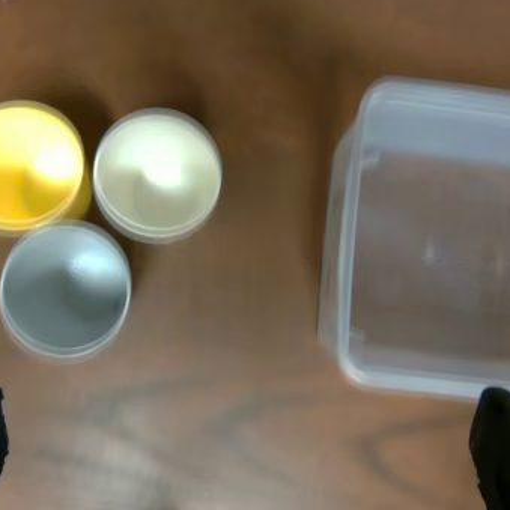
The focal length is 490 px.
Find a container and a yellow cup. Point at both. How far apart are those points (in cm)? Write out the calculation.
Container: at (157, 172), depth: about 35.1 cm
Yellow cup: at (20, 173), depth: about 35.9 cm
Gap in the image plane: about 10.2 cm
Depth gap = 35.9 - 35.1 = 0.8 cm
Distance = sqrt(gap in the image plane^2 + depth gap^2) = sqrt(10.2^2 + 0.8^2) = 10.2 cm
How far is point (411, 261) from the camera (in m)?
0.39
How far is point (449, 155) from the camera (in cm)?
39.5
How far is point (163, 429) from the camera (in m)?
0.36
